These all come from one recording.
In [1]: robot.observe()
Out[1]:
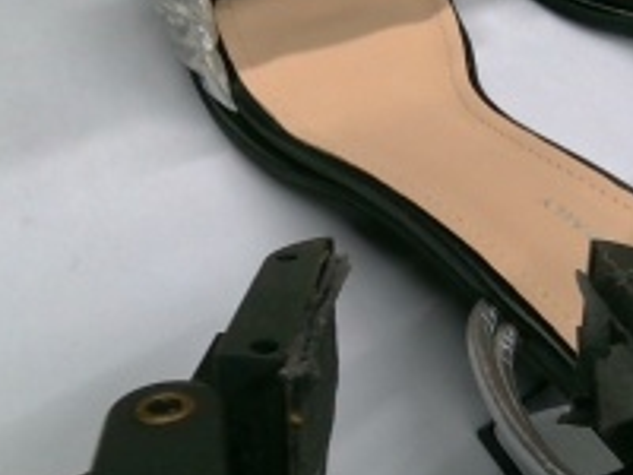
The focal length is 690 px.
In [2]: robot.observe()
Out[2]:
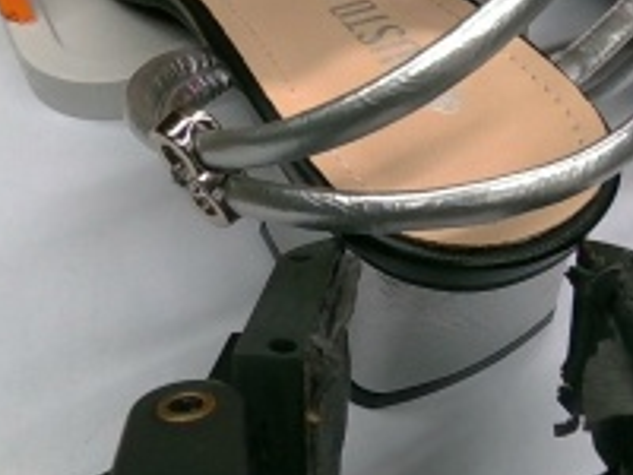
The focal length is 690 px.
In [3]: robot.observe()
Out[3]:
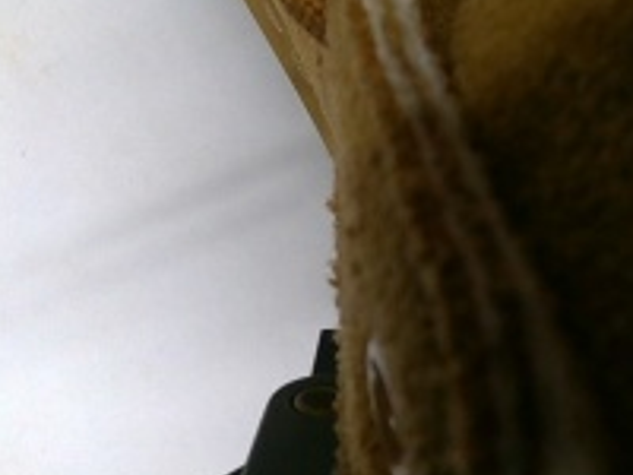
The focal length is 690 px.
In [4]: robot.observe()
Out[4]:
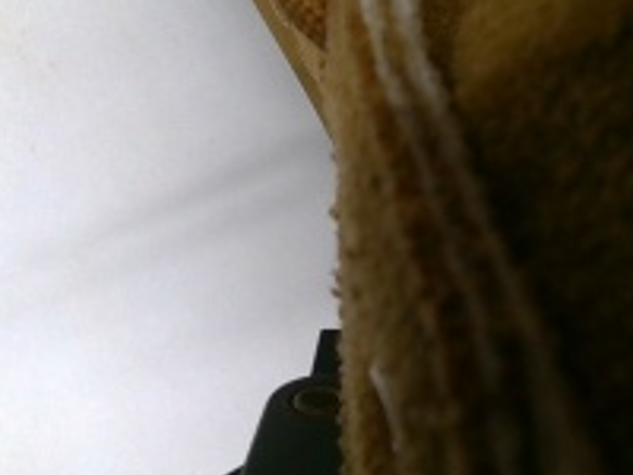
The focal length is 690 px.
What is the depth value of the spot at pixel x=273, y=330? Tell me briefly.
I'd estimate 184 mm.

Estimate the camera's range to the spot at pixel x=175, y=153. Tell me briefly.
The camera is 175 mm from the spot at pixel x=175, y=153.

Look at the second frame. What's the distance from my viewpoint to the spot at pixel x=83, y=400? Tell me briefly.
Estimated at 136 mm.

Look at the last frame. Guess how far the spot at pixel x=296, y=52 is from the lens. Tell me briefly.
It's roughly 163 mm from the lens.

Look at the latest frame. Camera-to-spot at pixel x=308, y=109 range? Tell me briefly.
Maybe 169 mm.

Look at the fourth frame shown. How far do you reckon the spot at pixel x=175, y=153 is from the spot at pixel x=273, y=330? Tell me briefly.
Approximately 51 mm.

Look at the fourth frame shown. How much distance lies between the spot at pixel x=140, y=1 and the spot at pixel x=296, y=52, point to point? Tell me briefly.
My estimate is 38 mm.

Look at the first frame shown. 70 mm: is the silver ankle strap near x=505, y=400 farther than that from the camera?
Yes.

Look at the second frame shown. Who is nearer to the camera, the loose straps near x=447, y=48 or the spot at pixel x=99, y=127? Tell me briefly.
The loose straps near x=447, y=48 are closer.

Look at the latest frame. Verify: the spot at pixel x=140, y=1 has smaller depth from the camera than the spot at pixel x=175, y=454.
Yes.

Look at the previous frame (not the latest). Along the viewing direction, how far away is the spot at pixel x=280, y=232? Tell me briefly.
Estimated at 177 mm.

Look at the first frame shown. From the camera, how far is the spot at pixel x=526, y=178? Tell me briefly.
Somewhere near 168 mm.

